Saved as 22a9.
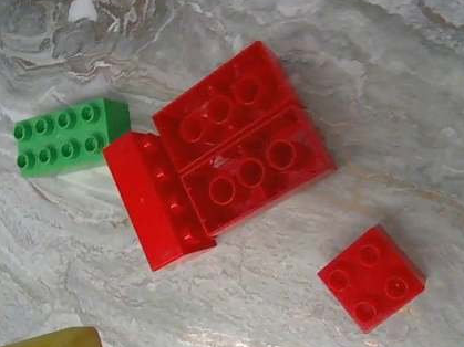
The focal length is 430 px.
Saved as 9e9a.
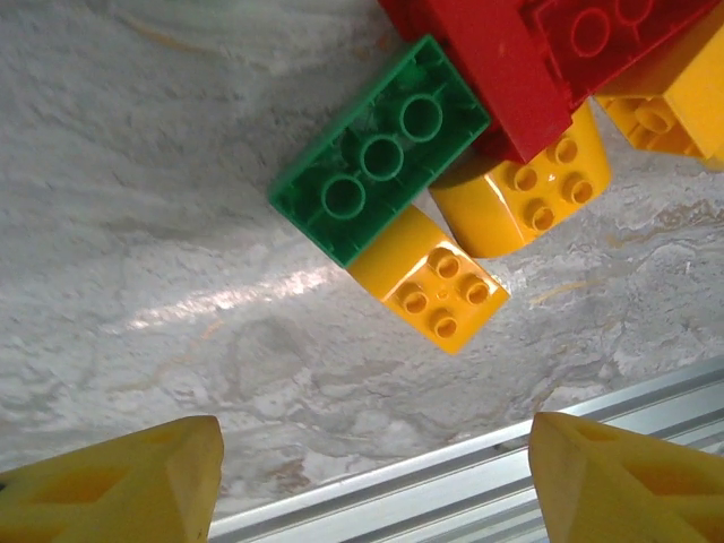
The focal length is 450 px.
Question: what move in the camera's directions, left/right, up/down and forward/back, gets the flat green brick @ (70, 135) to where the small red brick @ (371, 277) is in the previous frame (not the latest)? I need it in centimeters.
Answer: right 14.8 cm; down 6.3 cm; back 5.5 cm

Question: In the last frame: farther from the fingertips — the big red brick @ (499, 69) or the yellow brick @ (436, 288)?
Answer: the big red brick

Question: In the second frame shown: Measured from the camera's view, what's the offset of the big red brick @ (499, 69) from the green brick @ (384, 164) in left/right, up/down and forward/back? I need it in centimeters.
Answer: right 3.0 cm; up 2.3 cm; back 1.4 cm

